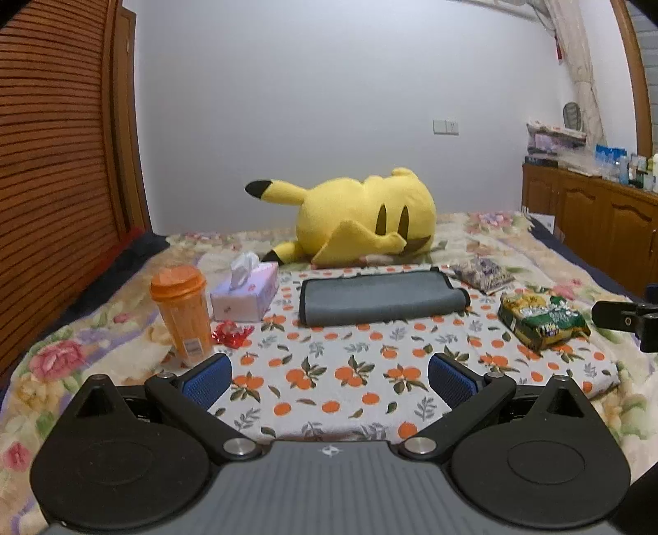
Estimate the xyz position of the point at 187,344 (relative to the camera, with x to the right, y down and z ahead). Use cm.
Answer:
(-20.3, 8.3, 39.1)

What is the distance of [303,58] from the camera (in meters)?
1.440

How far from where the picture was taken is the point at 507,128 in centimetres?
158.8

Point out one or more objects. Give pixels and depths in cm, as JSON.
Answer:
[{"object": "orange cup", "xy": [180, 312], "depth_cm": 36.8}, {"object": "grey towel", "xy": [378, 298], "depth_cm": 55.3}, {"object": "purple snack bag", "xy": [481, 274], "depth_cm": 59.0}, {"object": "green snack bag", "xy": [542, 319], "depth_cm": 39.4}, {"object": "tissue box", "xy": [246, 294], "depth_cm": 50.5}, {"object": "red wrapper", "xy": [230, 332], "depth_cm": 47.8}]

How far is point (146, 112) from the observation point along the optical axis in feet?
4.943

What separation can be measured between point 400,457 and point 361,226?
671 mm

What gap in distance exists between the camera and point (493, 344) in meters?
0.418

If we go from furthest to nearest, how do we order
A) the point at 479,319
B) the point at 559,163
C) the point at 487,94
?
1. the point at 487,94
2. the point at 559,163
3. the point at 479,319

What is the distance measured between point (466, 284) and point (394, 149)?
135.1 centimetres

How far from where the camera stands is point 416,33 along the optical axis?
1358 millimetres

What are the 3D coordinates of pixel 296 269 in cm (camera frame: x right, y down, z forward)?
(-9.4, -4.1, 79.5)

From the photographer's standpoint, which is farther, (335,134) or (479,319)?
(335,134)

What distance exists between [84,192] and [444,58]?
1982mm

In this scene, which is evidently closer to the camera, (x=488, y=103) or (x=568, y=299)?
(x=568, y=299)

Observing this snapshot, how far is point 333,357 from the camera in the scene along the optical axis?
1.390 ft

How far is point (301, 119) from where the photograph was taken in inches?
63.16

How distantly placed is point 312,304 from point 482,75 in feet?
6.372

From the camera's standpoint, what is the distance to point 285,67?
1459 millimetres
